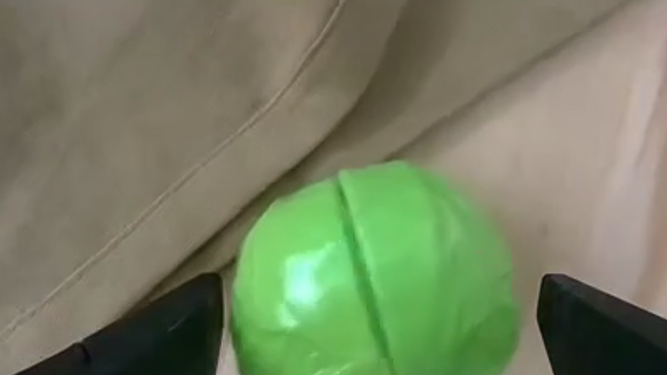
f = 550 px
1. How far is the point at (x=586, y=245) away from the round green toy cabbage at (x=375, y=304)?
6.8 centimetres
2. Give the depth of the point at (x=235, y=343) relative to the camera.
9.5 centimetres
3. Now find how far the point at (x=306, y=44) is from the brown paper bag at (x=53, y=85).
5.1 centimetres
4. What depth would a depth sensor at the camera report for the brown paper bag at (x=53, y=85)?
10.9 centimetres
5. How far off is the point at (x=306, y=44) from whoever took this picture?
11.0 centimetres
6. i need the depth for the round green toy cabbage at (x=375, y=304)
8.6 centimetres
